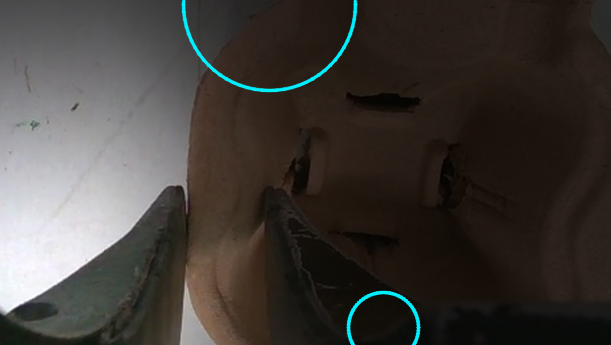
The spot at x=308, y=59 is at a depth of 14.1 centimetres.
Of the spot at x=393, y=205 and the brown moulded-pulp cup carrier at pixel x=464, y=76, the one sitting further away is the spot at x=393, y=205.
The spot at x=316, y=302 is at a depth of 7.7 centimetres.
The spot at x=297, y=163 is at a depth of 17.9 centimetres.
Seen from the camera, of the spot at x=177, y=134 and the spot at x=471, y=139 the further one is the spot at x=177, y=134.
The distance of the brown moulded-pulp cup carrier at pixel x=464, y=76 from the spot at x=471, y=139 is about 3.1 centimetres.
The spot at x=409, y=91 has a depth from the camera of 15.7 centimetres.
